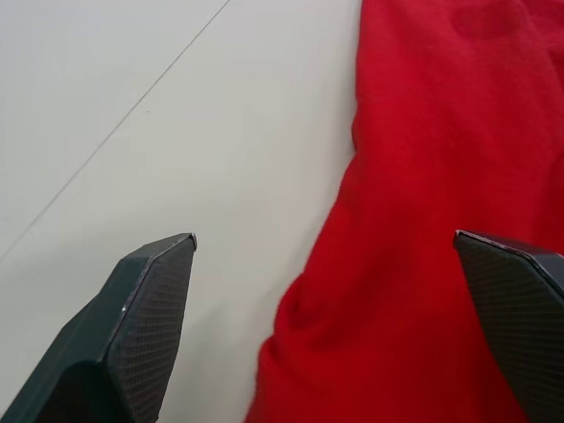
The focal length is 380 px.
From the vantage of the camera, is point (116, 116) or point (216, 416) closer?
point (216, 416)

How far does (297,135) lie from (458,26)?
0.398 ft

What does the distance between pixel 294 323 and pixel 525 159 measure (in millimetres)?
107

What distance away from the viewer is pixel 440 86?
0.579 ft

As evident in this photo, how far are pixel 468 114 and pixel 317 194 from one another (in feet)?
0.25

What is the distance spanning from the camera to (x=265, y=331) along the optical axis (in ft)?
0.37

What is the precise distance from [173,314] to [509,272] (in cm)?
7.0

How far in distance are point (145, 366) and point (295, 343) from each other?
0.05 m

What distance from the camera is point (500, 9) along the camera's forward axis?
0.711 ft

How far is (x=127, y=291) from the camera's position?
65mm

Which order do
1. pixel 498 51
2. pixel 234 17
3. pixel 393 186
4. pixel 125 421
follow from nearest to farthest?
1. pixel 125 421
2. pixel 393 186
3. pixel 498 51
4. pixel 234 17

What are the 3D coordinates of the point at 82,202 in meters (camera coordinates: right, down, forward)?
(-0.091, -0.004, 0.173)

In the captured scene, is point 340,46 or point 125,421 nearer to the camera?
point 125,421

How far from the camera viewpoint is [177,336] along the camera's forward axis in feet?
0.28

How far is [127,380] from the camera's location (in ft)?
0.19

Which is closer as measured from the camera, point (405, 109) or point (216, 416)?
point (216, 416)

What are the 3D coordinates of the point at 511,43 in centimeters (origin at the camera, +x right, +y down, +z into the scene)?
(11.9, -8.7, 19.2)

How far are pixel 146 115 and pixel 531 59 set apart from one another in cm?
19.8

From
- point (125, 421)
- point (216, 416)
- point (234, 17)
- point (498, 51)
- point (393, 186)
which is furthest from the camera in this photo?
point (234, 17)

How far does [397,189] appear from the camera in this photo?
13.9cm

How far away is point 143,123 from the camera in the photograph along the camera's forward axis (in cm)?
20.4

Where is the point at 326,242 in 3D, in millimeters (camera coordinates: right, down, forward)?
(16, 11, 132)

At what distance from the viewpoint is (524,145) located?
145 mm
